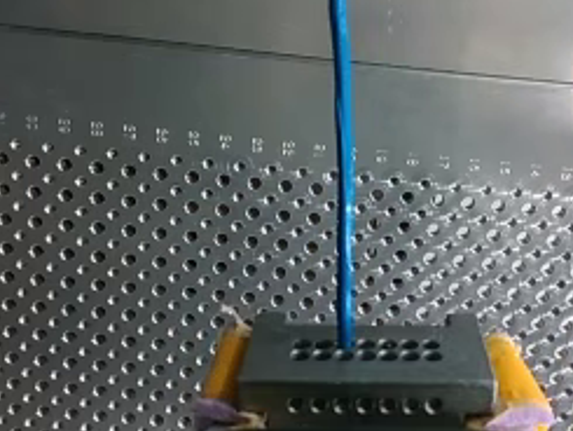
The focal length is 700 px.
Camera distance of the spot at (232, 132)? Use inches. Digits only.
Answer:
17.8
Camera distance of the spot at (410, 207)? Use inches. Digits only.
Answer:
17.9
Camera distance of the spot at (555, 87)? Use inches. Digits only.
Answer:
16.7
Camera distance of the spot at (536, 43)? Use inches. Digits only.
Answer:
16.5
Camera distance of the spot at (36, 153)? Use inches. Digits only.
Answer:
18.4
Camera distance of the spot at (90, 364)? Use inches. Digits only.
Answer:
19.8
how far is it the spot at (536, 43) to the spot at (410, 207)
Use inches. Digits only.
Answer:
5.0
